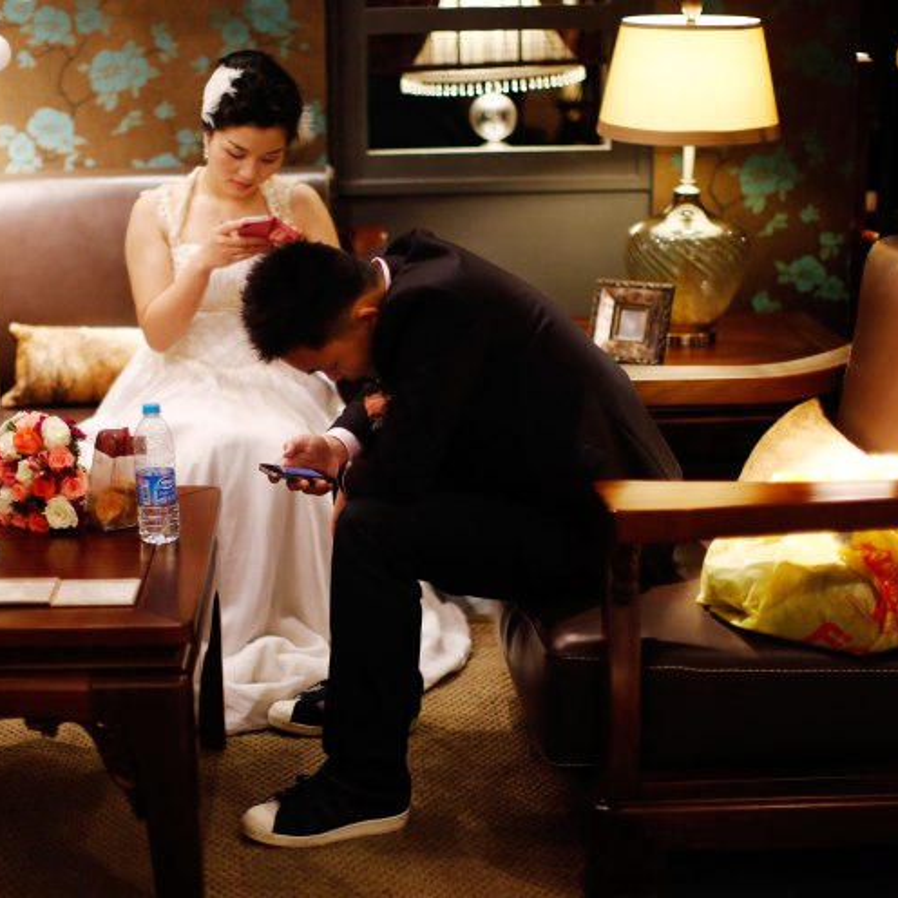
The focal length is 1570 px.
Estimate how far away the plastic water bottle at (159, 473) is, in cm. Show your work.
Endpoints: (152, 402), (160, 545)
True span: about 22.6 cm
Apparent span = sqrt((160 - 152)^2 + (545 - 402)^2) = 143 px
Depth = focal length * true span / apparent span = 1570 * 22.6 / 143 = 248.1 cm
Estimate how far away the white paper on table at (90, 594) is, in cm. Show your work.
Endpoints: (53, 593), (139, 592)
True span: about 12.3 cm
Apparent span = sqrt((139 - 53)^2 + (593 - 592)^2) = 86 px
Depth = focal length * true span / apparent span = 1570 * 12.3 / 86 = 224.5 cm
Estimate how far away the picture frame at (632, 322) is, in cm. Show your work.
Endpoints: (631, 280), (631, 364)
True span: about 18.0 cm
Apparent span = 364 - 280 = 84 px
Depth = focal length * true span / apparent span = 1570 * 18.0 / 84 = 336.4 cm
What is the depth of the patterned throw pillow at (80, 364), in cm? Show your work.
Endpoints: (9, 333), (142, 338)
True span: about 30.5 cm
Apparent span = sqrt((142 - 9)^2 + (338 - 333)^2) = 133 px
Depth = focal length * true span / apparent span = 1570 * 30.5 / 133 = 360.0 cm
